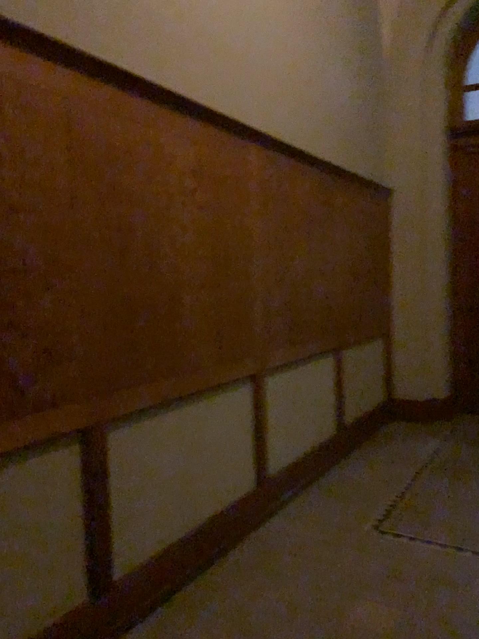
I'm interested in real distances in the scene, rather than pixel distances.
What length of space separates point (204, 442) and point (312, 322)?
1515mm

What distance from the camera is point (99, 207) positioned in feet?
6.92

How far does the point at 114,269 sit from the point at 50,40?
0.86m

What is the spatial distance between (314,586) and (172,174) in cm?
201

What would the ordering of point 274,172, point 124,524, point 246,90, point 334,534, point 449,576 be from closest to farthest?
point 124,524, point 449,576, point 334,534, point 246,90, point 274,172

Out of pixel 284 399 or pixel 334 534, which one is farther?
pixel 284 399

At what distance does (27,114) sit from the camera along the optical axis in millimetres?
1815

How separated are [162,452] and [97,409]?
51 cm

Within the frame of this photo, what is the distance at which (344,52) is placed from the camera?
463 cm

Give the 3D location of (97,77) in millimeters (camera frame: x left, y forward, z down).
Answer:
(548, 2078, -912)

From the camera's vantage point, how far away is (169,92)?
2.52 m

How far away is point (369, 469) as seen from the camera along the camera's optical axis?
3896 mm

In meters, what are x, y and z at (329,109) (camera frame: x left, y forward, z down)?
(-0.74, 4.34, -1.64)

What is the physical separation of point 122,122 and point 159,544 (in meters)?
1.88

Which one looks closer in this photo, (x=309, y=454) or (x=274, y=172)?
(x=274, y=172)

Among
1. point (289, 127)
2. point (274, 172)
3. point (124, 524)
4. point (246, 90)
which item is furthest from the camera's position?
point (289, 127)

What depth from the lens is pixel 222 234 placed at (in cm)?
291

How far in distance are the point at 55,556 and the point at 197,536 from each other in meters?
0.92

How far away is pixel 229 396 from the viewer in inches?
119

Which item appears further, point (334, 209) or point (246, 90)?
point (334, 209)

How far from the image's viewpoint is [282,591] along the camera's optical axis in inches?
94.6

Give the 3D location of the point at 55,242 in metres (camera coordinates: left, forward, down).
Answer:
(0.66, 1.92, -0.25)

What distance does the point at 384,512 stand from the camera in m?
3.18
